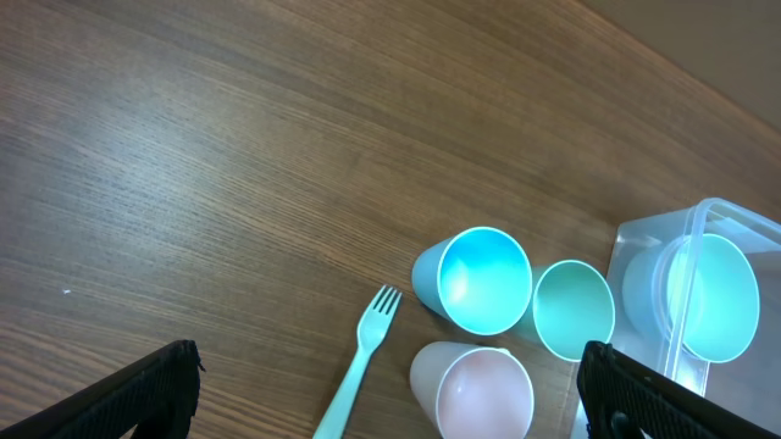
Prompt: Which gripper side, left or right, should face away from the pink cup at [470, 382] for a sideways push, as the camera sees it?
Response: left

Prompt: For the green cup at [568, 318] to stay on its side of the gripper but get farther away, must it move left or right in the camera's view?
Response: right

Prompt: Which side border of the image, left or right, has more space between it and the green cup at [568, 318]?
Response: left

